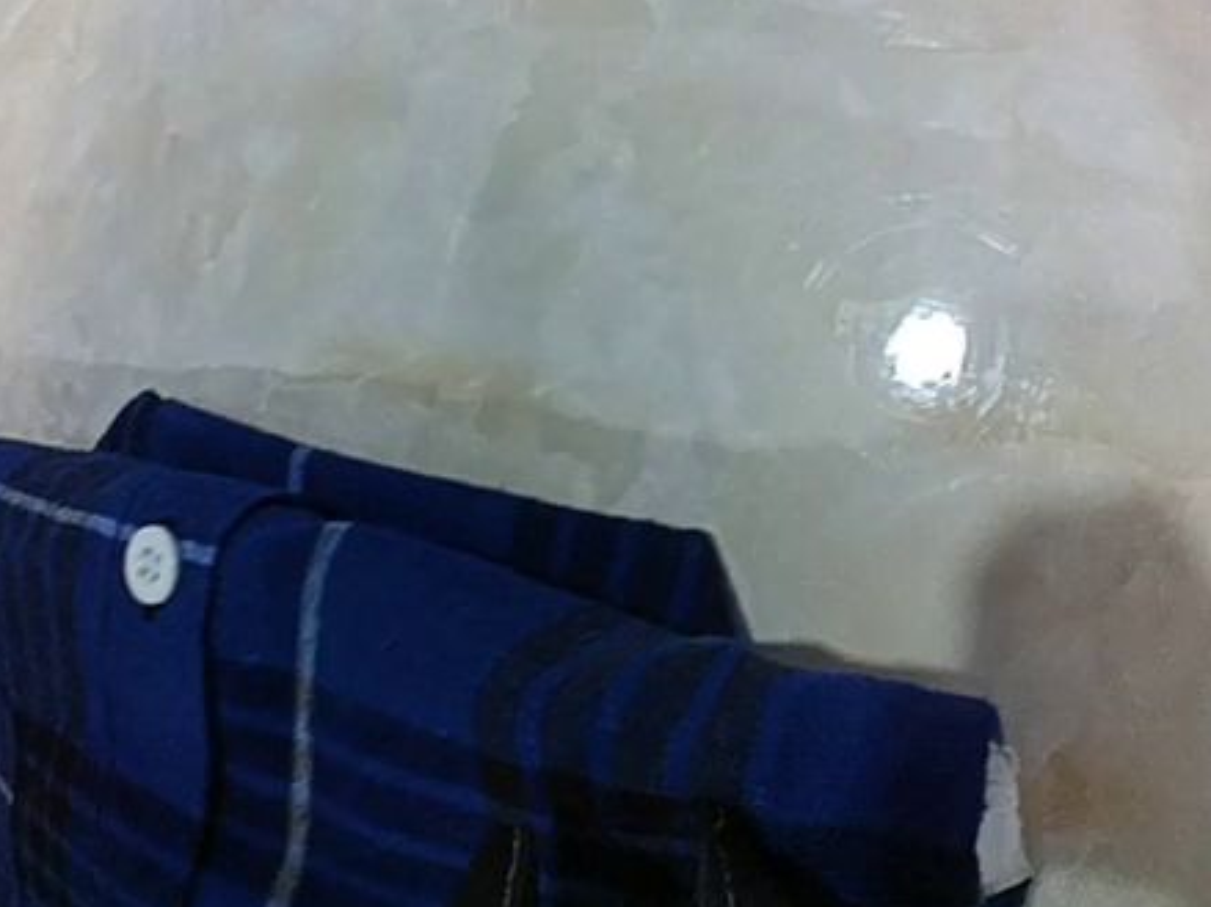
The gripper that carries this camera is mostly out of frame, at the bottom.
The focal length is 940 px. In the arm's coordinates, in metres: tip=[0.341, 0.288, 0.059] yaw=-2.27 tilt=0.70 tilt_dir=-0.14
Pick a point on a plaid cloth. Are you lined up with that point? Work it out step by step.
Plaid cloth: at (211, 806)
Going straight down, the gripper lands at: (634, 852)
Offset right in the image ≈ -0.073 m
Offset up in the image ≈ -0.006 m (as if seen from straight overhead; perspective puts the point's pixel above the landing spot)
Image right, in the arm's axes = (cos(yaw), sin(yaw)) = (cos(-2.27), sin(-2.27)) = (-0.644, -0.765)
Image up, in the arm's axes = (-sin(yaw), cos(yaw)) = (0.765, -0.644)
Move = offset right × image right + offset up × image up = -0.073 × (-0.644, -0.765) + (-0.006) × (0.765, -0.644) = (0.042, 0.060) m
Goal = tip + move = (0.341, 0.288) + (0.042, 0.060) = (0.383, 0.348) m
Length of the move = √(0.042² + 0.060²) = 0.073 m
Lined up (within 0.02 m)? 0.073 ≥ 0.02, so no
